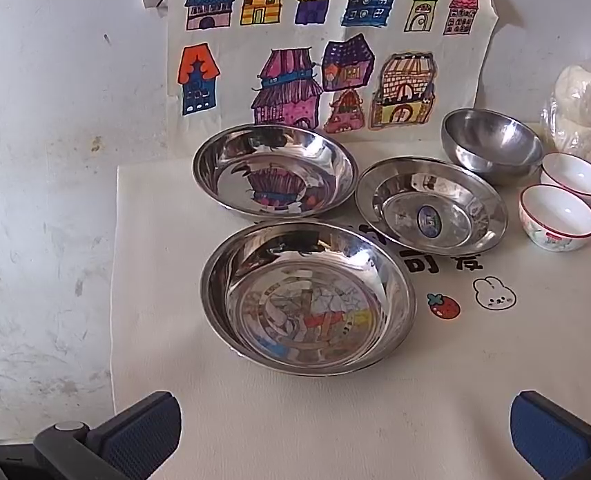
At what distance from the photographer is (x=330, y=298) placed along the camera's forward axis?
1.333 feet

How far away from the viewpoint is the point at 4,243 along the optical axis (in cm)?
57.4

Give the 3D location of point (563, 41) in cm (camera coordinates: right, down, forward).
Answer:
(34.3, -26.8, 57.6)

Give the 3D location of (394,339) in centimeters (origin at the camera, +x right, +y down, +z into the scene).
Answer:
(6.9, 6.9, 35.2)

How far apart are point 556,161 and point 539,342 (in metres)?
0.273

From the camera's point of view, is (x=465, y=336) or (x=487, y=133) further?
(x=487, y=133)

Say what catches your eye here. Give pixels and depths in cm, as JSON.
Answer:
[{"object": "cream tablecloth", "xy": [582, 349], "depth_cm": 38.4}, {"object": "stickered plate", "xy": [429, 212], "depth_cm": 51.3}]

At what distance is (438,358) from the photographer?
37.7 centimetres

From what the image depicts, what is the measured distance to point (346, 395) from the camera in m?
0.350

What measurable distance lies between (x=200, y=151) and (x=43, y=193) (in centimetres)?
20.2

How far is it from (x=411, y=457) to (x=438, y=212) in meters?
0.274

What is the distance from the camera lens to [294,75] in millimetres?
539

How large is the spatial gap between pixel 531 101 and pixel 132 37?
0.508 meters

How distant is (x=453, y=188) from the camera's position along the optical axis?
0.530 meters

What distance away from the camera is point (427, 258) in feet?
1.515

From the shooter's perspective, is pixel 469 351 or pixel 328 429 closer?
pixel 328 429

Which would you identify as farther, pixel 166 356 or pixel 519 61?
pixel 519 61

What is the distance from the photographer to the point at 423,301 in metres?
0.420
